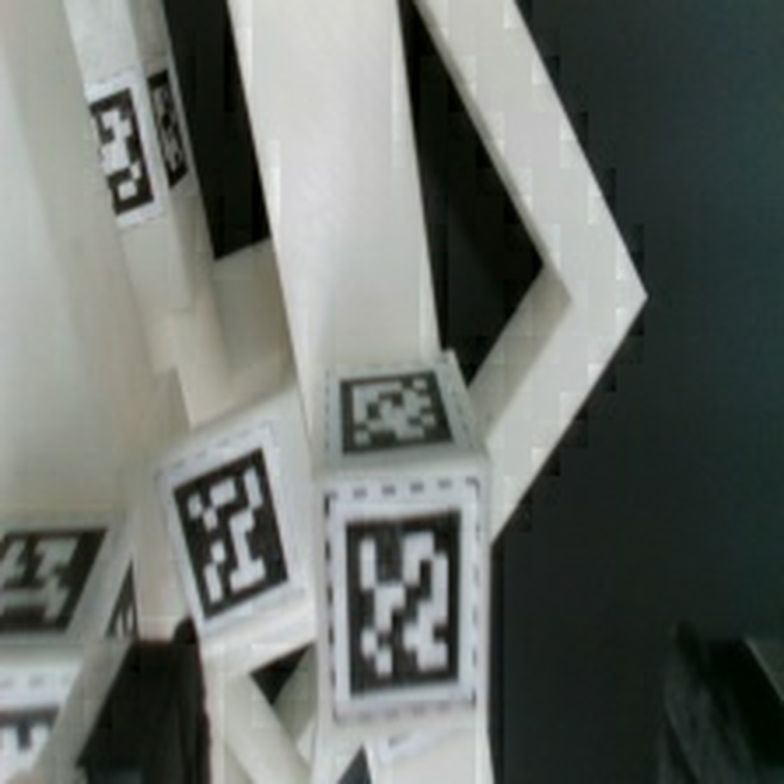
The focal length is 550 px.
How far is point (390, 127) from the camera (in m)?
0.10
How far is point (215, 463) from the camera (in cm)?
10.9
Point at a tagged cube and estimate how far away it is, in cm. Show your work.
Pixel: (404, 477)
Edge pixels: (323, 544), (484, 544)
Span in pixels = 484 - 323 = 161 px
Physical span ≈ 2.5 cm
Depth = focal length · physical span / span in pixels = 550 · 2.5 / 161 = 8.5 cm
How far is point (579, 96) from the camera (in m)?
0.20
